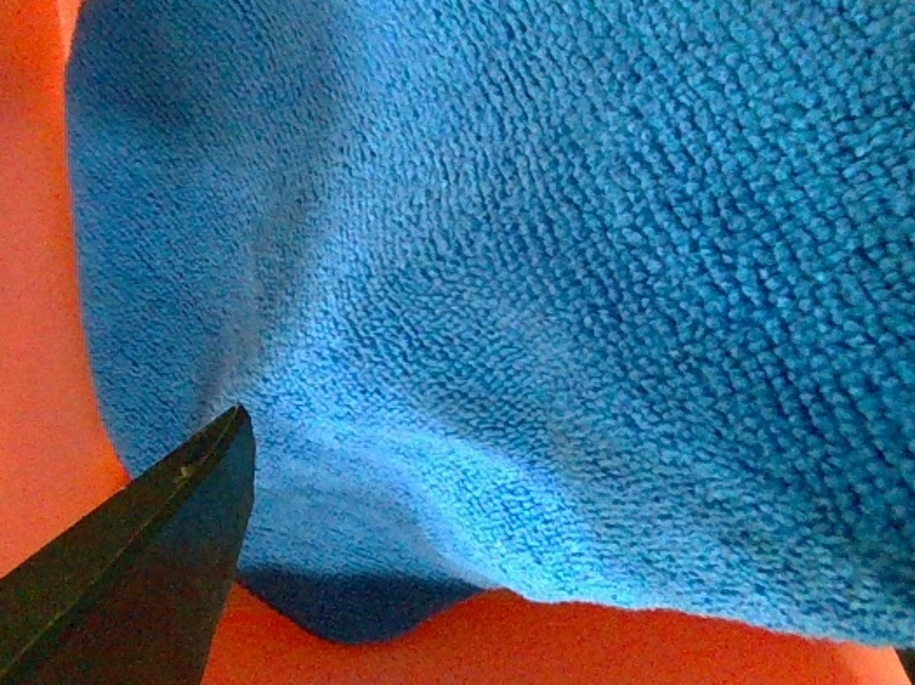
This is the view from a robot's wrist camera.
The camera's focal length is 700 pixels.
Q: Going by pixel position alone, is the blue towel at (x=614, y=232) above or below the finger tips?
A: above
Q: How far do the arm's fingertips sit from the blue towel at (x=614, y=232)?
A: 4.0 cm
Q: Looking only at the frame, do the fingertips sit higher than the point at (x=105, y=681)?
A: yes
